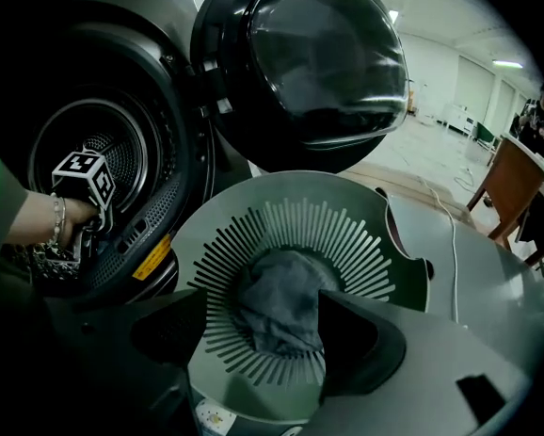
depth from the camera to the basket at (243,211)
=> Approx. 29.5 cm.
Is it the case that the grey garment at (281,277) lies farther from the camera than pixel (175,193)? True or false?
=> True.
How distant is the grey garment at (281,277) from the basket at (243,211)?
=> Approx. 16.7 cm.
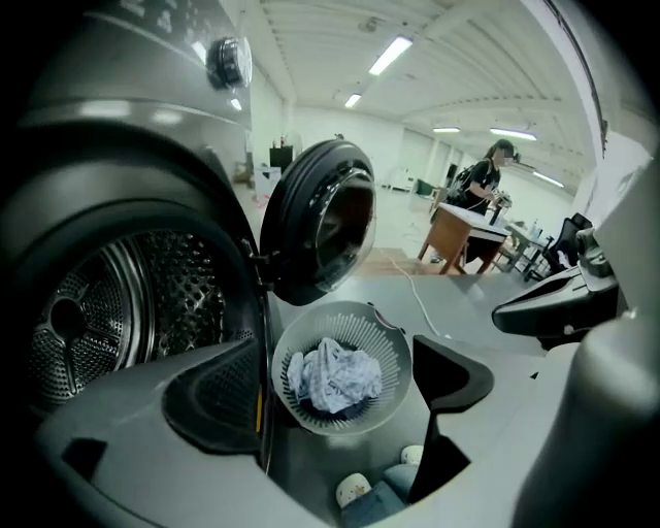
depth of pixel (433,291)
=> Approx. 93.8 cm.
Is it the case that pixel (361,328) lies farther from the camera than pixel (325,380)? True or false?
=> True.
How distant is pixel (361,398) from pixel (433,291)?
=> Approx. 84.9 cm.
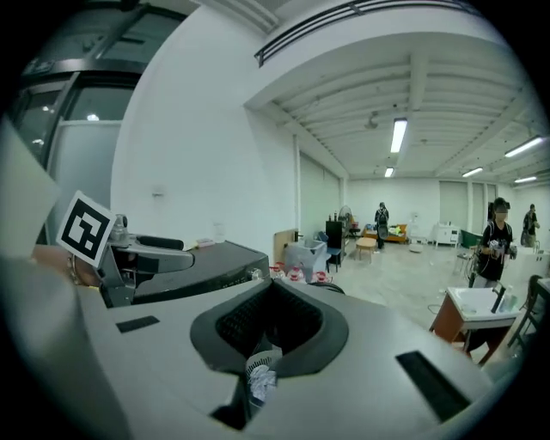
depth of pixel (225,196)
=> Approx. 126.4 cm.
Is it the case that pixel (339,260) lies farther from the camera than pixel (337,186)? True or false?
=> False.
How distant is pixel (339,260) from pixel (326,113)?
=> Approx. 294.5 cm.
